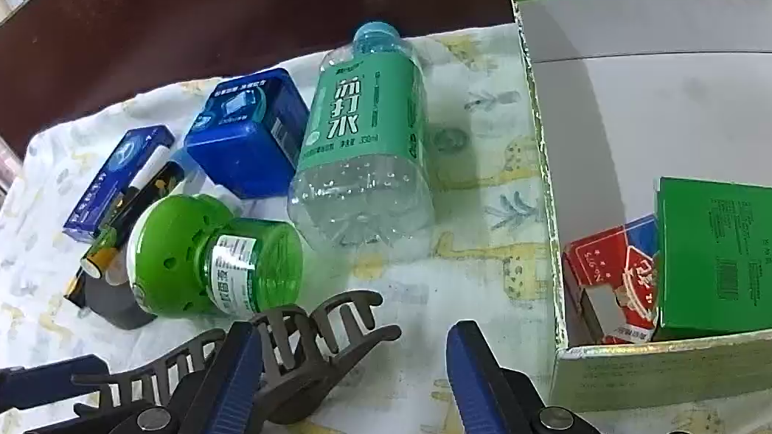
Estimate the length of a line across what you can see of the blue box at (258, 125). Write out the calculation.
True size: about 7.4 cm
Endpoints: (224, 186), (288, 73)
Size in pixels = sqrt((288 - 224)^2 + (186 - 73)^2) = 130 px
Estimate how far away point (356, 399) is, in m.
0.17
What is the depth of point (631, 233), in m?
0.15
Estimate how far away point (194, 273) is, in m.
0.20
